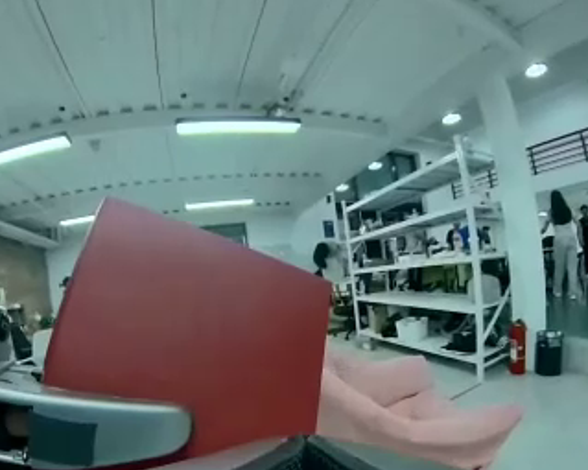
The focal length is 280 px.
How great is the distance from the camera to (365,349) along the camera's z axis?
118.58 inches

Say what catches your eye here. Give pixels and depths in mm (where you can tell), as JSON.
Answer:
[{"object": "chair", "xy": [432, 399], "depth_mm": 878}, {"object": "book", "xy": [181, 327]}]

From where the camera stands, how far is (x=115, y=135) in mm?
2807

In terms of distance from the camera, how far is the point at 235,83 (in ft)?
8.07

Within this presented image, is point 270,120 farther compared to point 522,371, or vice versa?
point 270,120

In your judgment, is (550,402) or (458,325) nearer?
(550,402)

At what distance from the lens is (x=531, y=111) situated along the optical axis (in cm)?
574.3

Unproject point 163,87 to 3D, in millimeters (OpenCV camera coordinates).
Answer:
(-1124, -1326, 2307)

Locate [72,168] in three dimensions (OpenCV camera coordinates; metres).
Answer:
(-2.799, -0.982, 3.146)

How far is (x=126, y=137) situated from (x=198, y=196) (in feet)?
7.37

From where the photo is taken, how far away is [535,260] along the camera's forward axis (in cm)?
180.0

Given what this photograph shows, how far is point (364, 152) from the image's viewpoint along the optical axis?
3959 mm

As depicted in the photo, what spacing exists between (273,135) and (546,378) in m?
3.72

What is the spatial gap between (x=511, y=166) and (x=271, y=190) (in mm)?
4051

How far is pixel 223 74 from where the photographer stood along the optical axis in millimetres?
2319

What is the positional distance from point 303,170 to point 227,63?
8.515ft

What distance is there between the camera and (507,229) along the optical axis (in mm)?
1989

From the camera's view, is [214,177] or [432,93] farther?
[214,177]
